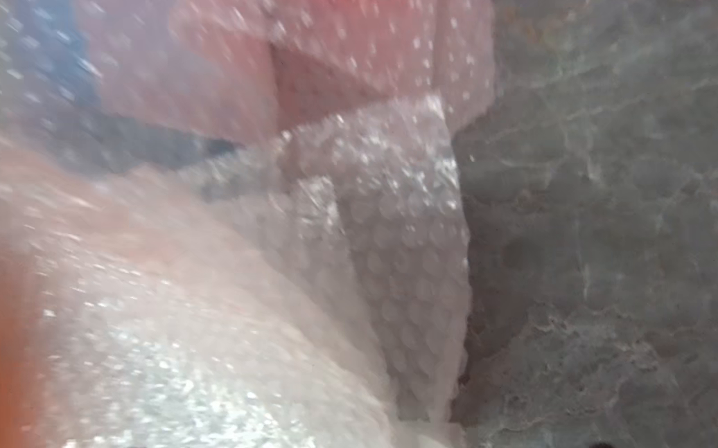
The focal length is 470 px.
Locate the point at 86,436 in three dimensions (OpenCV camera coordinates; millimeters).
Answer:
(-100, 73, 172)

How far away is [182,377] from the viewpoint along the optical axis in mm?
169

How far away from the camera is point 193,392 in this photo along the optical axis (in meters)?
0.168

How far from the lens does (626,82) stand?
0.196m

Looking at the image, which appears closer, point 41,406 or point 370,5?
point 370,5

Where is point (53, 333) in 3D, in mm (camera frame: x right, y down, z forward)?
(-120, 40, 183)

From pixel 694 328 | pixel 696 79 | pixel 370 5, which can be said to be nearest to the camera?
pixel 370 5

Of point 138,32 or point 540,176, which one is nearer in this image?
point 138,32

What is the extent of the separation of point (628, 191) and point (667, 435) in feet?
0.275

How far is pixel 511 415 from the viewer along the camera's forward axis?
17.3 cm

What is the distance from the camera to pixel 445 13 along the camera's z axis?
14.4 cm

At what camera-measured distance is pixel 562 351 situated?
0.176 m

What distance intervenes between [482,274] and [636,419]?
2.78 inches

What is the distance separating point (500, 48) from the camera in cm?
20.8

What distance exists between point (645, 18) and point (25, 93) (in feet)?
0.791

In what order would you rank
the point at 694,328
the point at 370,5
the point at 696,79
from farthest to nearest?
the point at 696,79 → the point at 694,328 → the point at 370,5

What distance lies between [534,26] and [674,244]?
10.3cm

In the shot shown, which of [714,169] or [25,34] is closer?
[25,34]

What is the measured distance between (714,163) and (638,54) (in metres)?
0.052

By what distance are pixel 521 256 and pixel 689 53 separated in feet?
0.357

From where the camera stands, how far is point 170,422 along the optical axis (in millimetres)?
167

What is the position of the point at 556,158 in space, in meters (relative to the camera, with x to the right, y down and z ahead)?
(0.082, -0.025, 0.193)

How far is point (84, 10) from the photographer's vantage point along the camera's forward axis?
0.145 meters
